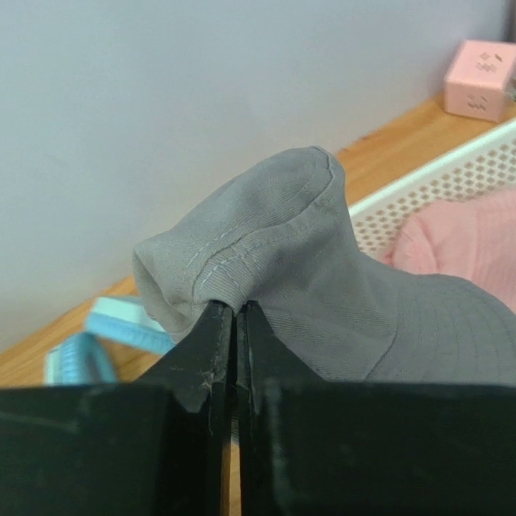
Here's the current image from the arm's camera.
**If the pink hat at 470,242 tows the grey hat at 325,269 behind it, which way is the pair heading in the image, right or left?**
Right

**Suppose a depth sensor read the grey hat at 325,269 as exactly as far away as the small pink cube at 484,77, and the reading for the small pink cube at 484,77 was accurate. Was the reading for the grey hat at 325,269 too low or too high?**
Too high

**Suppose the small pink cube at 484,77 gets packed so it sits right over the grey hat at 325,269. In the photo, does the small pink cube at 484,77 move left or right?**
Left

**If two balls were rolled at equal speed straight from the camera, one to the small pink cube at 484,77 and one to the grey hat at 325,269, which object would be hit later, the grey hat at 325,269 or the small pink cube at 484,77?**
The small pink cube

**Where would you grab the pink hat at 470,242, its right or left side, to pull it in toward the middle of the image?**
Left

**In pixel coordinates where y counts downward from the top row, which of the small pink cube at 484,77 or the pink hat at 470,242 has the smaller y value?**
The small pink cube

